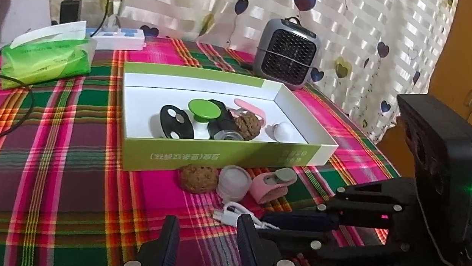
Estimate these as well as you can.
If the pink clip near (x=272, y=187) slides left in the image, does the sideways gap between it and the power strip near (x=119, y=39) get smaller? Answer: Yes
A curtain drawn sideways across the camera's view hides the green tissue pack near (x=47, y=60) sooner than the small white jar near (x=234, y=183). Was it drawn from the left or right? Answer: Left
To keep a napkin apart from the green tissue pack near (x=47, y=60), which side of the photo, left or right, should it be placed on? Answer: Right
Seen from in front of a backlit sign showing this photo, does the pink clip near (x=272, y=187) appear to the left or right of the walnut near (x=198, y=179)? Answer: Right
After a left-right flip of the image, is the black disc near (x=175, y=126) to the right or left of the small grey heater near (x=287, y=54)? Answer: Right
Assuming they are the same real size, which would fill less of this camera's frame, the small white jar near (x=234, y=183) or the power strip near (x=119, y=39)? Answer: The power strip
